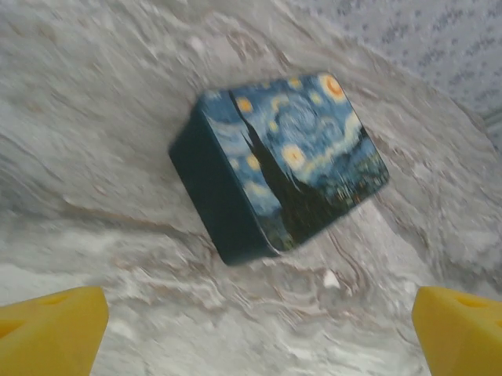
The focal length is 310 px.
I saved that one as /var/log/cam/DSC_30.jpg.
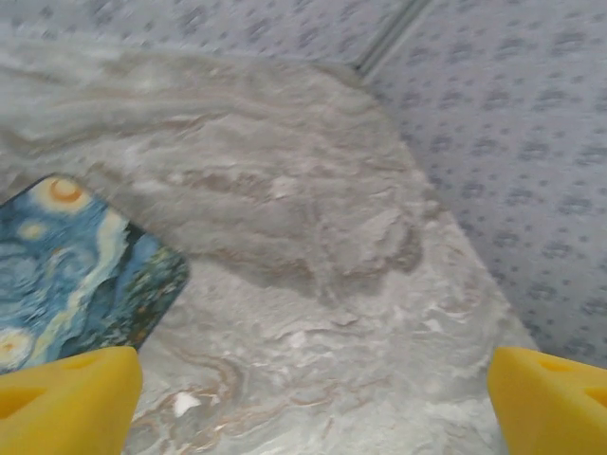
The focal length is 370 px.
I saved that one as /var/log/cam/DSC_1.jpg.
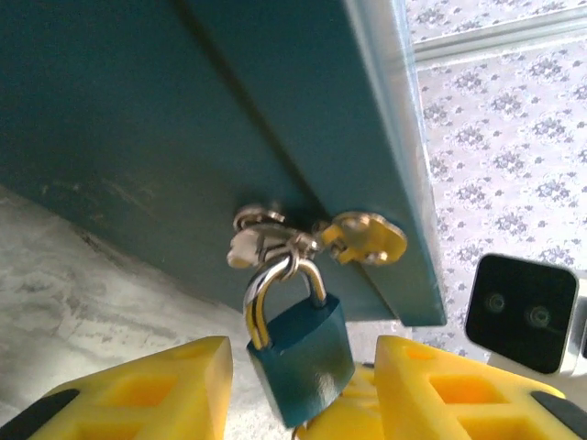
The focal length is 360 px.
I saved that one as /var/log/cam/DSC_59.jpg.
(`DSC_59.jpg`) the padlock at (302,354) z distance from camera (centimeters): 7.9
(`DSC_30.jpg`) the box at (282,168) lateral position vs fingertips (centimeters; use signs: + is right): 1.8
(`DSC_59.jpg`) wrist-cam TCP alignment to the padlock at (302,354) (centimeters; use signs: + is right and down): 0.0, -1.1
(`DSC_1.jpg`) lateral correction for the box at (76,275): left
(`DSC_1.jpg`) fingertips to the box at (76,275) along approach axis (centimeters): 14.1
